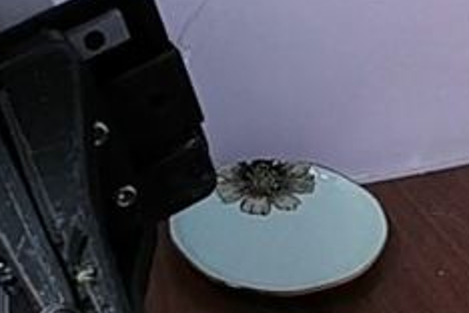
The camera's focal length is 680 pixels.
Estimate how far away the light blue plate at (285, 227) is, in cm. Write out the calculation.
Real size: about 19.6 cm
Edge pixels: (171, 227), (387, 227)
Size in the image = 387 - 171 = 216 px
Depth = focal length * real size / size in the image = 680 * 19.6 / 216 = 61.7 cm
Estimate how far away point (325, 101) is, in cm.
70.9
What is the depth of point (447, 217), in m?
0.609
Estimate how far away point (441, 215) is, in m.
0.613
